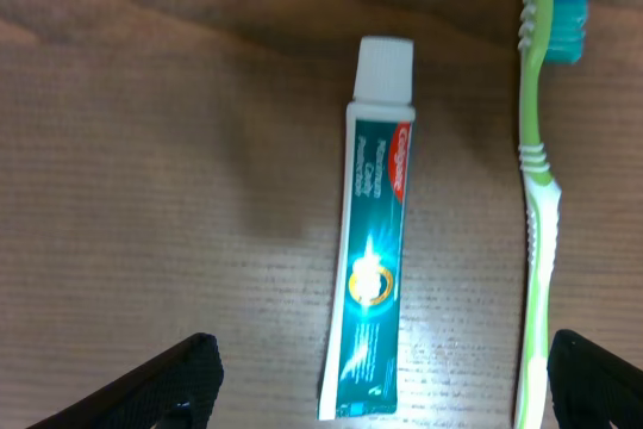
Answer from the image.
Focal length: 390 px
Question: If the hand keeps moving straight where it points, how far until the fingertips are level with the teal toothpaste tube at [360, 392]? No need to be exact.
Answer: Looks like 4 cm.

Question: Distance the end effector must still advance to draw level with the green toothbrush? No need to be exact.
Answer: 6 cm in the pointing direction.

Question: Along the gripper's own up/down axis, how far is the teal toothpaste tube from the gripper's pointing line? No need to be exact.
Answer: Jog 6 cm down.

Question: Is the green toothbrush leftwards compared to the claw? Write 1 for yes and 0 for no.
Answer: 0

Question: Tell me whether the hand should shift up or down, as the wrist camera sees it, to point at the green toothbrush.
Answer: Shift up, then it points at the green toothbrush.

